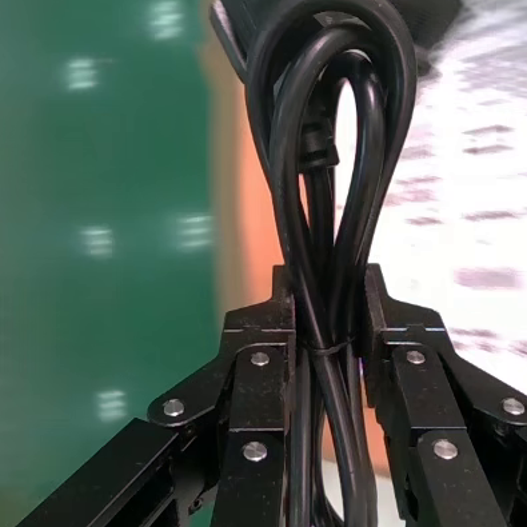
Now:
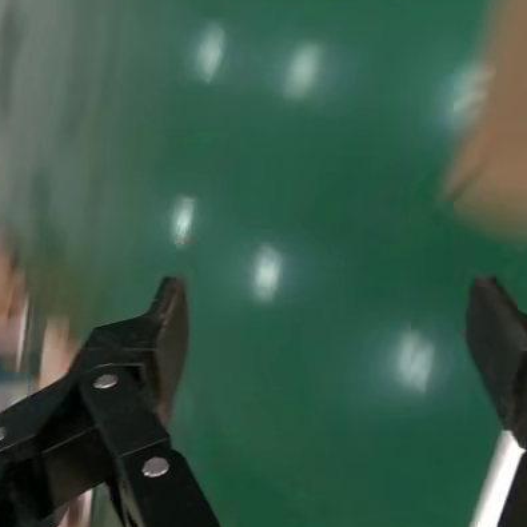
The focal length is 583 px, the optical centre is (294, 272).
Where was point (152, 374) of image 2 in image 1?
on the gripper
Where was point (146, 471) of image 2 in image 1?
on the gripper
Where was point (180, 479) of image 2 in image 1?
on the gripper
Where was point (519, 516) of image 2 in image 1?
on the gripper
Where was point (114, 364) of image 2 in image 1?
on the gripper
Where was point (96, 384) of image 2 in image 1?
on the gripper
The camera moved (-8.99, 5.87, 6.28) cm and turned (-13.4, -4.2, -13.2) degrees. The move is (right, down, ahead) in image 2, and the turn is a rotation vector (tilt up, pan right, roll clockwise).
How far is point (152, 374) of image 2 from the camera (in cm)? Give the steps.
Same point in image 1: it moves with the camera, so can't triangulate
Depth by eye ≈ 12.8 cm
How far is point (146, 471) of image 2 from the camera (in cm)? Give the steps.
Same point in image 1: it moves with the camera, so can't triangulate
Depth by eye ≈ 9.0 cm
